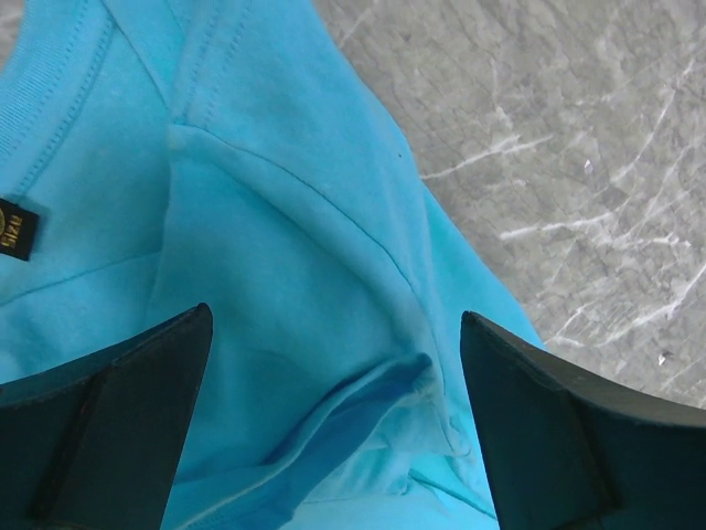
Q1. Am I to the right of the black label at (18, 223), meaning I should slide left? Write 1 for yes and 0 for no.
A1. 1

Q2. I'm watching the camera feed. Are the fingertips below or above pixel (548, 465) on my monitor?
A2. above

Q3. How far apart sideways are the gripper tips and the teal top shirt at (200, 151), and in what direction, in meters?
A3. 0.045 meters left

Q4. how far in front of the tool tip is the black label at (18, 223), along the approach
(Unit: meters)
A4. 0.012 meters

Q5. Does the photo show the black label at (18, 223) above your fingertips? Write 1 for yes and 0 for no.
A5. 1

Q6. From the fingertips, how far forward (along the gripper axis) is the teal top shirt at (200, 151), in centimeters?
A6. 3.8 centimeters

